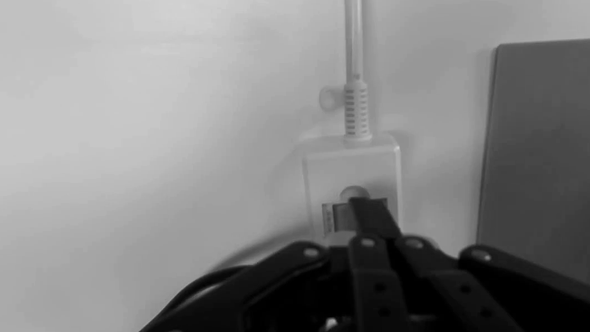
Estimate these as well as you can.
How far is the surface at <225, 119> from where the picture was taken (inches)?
9.1 in.
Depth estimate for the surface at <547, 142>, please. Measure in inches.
9.1 in.
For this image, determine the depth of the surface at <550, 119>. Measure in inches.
9.0 in.
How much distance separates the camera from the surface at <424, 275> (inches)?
4.2 in.
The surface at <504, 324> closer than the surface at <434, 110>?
Yes.
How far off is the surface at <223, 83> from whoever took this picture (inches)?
8.9 in.
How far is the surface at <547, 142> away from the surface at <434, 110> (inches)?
2.6 in.
